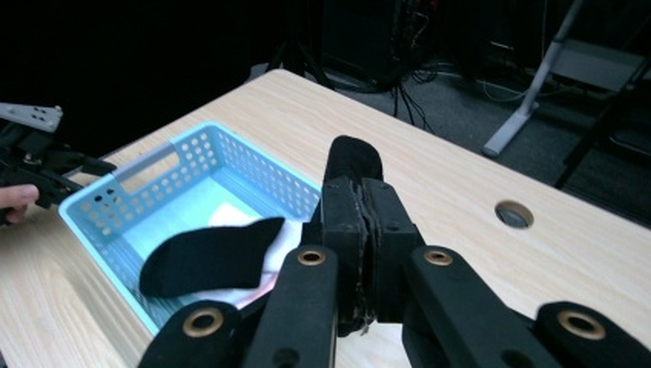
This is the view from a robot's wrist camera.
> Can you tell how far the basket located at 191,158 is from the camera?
About 0.467m
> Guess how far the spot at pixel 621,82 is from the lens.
About 1.299m
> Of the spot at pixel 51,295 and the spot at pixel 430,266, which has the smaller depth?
The spot at pixel 430,266
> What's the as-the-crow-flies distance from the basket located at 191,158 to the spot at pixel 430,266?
About 0.454m
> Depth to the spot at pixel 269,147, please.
About 0.553m
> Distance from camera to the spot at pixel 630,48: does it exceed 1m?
Yep
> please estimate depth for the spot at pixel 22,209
About 0.408m
